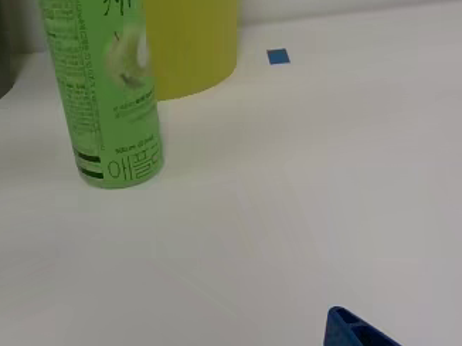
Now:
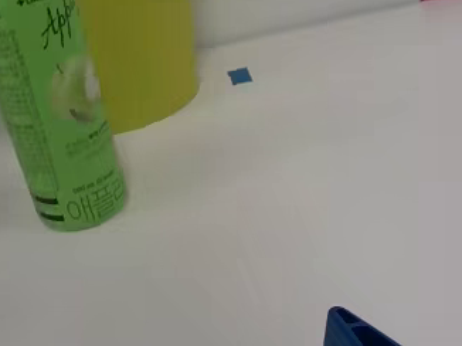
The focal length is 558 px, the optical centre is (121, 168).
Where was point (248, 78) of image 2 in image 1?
[286, 59]
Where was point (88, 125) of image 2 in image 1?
[136, 90]
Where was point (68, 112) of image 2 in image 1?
[119, 77]
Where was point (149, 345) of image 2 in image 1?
[179, 296]
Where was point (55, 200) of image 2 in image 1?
[98, 158]
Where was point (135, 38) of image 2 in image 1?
[183, 11]
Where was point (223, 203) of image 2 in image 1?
[254, 176]
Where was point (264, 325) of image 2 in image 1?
[285, 288]
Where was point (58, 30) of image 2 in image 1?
out of view
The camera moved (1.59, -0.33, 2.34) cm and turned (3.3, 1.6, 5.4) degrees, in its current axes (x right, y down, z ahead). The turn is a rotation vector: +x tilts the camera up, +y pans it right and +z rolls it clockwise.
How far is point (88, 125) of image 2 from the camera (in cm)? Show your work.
Match in image 1: (136, 90)
Lens distortion: small
Corrected for the turn = (136, 90) rotated by (-3.3, -1.6, -5.4) degrees = (115, 122)
Shift in x = 115 − 88 = 27 px
Pixels from centre = 115 − 121 = -6 px
Depth = (focal length × move right − pixels from centre × move ahead) / shift = (558 × 1.59 − (-6) × 2.34) / 27 = (887.22 − (-14.04)) / 27 = 901.26 / 27 = 33.4 cm
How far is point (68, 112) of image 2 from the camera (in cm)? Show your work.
Match in image 1: (119, 77)
Lens distortion: small
Corrected for the turn = (119, 77) rotated by (-3.3, -1.6, -5.4) degrees = (97, 111)
Shift in x = 97 − 68 = 29 px
Pixels from centre = 97 − 121 = -24 px
Depth = (focal length × move right − pixels from centre × move ahead) / shift = (558 × 1.59 − (-24) × 2.34) / 29 = (887.22 − (-56.16)) / 29 = 943.38 / 29 = 32.5 cm
